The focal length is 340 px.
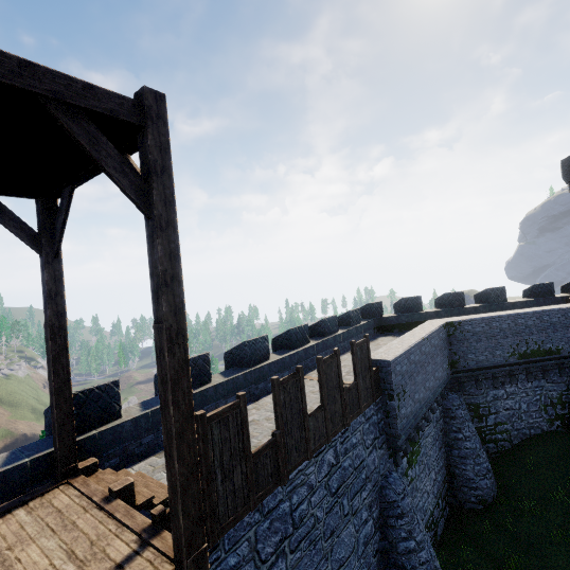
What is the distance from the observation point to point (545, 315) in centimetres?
1918

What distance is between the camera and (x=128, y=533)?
505 cm

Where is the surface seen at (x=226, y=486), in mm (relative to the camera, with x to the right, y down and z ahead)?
(-1082, 3620, 6261)

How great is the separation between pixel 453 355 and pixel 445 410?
2.80m

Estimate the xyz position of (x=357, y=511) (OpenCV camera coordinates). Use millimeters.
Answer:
(2039, 6463, 10208)

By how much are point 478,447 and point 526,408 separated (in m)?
4.38

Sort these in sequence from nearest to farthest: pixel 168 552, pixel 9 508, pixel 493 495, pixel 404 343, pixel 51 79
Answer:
pixel 51 79, pixel 168 552, pixel 9 508, pixel 404 343, pixel 493 495

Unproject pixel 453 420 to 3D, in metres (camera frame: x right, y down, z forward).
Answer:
(8.39, 6.72, 17.82)

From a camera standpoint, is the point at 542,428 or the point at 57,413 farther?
the point at 542,428

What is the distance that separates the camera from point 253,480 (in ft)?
22.2

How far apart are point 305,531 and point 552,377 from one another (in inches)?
726

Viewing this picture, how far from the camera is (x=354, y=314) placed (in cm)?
1970

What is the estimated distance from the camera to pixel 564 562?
43.5ft

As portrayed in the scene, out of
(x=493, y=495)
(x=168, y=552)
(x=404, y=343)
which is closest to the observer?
(x=168, y=552)

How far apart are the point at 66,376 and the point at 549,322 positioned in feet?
73.6

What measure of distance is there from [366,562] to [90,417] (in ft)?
28.8

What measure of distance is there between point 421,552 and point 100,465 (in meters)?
10.0

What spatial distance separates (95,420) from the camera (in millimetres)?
8064

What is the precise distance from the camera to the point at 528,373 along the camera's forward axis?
63.8ft

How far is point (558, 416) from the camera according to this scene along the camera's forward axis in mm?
19885

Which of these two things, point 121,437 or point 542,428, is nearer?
point 121,437

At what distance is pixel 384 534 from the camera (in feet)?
37.0

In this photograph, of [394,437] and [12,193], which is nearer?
[12,193]
